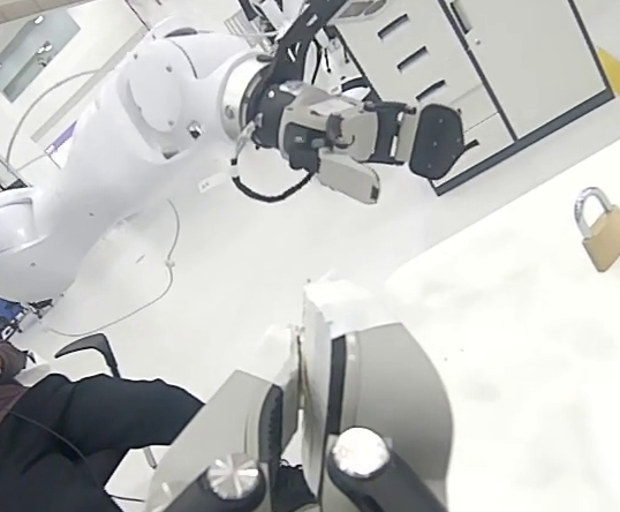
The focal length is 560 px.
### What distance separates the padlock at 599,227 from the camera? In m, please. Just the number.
0.45

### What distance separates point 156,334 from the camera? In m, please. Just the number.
2.99

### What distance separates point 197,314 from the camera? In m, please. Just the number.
2.90

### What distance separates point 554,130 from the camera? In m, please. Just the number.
2.41

